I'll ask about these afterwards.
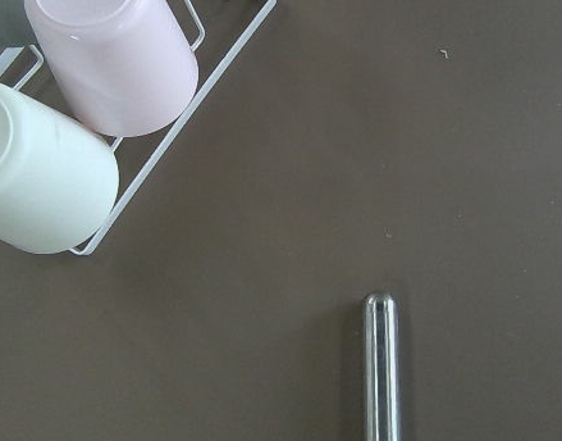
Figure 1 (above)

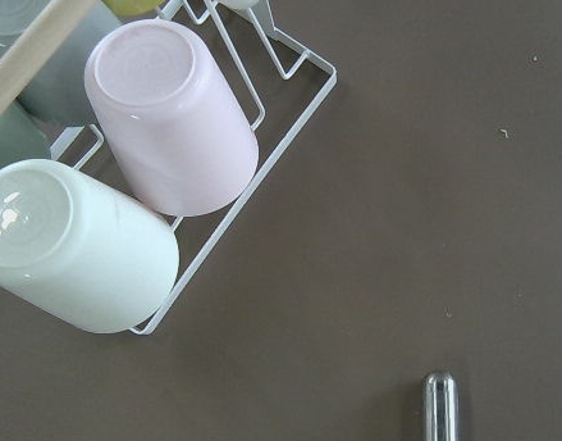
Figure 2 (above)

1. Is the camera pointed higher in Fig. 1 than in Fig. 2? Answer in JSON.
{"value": "no"}
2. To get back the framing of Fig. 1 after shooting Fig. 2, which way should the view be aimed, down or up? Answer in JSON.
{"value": "down"}
